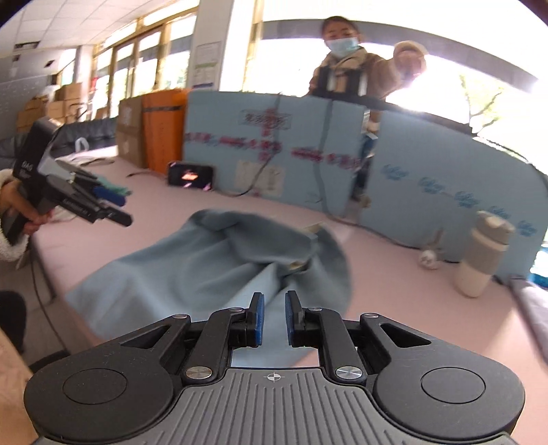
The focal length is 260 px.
**Question:** How wide is the glowing black smartphone, so I know how far to open the claw?
**Answer:** 0.069 metres

**Question:** How much distance separates the camera from the glowing black smartphone?
**Answer:** 0.672 metres

